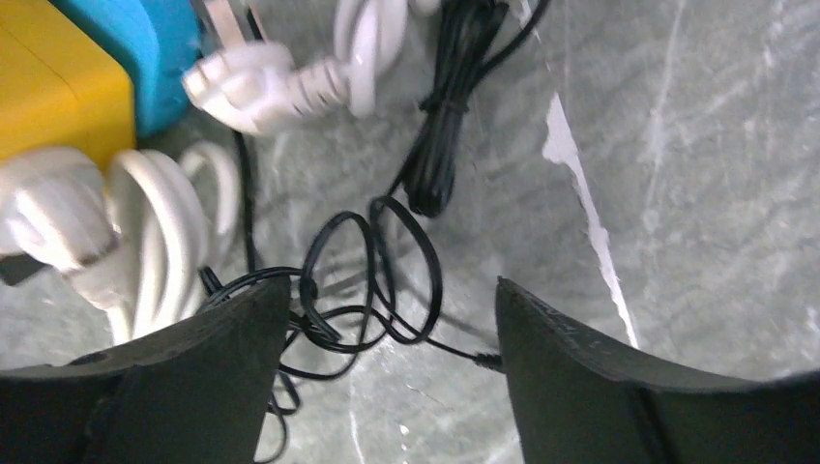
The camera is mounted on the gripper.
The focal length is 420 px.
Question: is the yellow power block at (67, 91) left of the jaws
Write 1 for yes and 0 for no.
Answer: 1

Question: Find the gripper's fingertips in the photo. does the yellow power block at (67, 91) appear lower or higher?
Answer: higher

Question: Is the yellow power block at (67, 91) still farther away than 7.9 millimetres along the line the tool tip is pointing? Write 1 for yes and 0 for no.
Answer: 1

